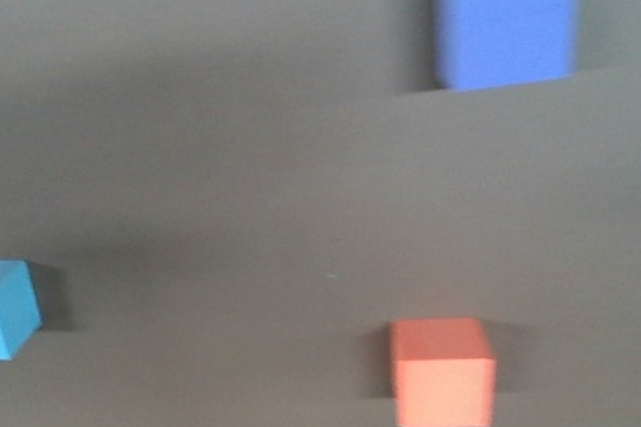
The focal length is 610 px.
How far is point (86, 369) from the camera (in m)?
0.55
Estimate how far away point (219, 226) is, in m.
0.47
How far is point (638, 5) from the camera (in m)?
0.36
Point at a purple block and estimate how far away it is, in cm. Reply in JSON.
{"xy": [507, 24], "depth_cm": 32.4}
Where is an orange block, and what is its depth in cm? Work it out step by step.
Location: (440, 374)
Opposite edges: (389, 374), (495, 372)
Span in pixels = √((495 − 389)² + (374 − 372)²) = 106 px
True span ≈ 7.5 cm
Distance = focal length × true span ÷ span in pixels = 610 × 7.5 ÷ 106 = 43.2 cm
